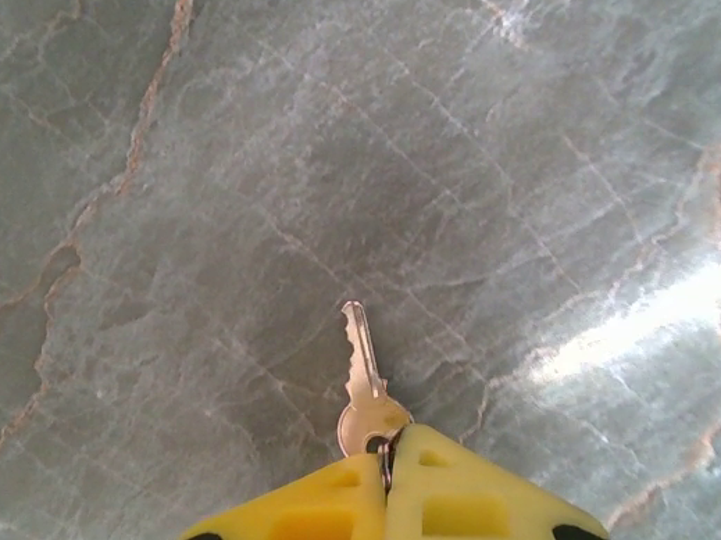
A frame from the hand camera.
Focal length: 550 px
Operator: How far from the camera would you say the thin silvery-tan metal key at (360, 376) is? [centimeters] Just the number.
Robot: 9.9
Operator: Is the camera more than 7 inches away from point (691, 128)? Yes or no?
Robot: No
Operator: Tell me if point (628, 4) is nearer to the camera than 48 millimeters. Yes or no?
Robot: No
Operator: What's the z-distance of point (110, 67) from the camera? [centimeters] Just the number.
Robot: 9.1
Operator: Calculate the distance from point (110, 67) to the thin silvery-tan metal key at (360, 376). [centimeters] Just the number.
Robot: 6.8
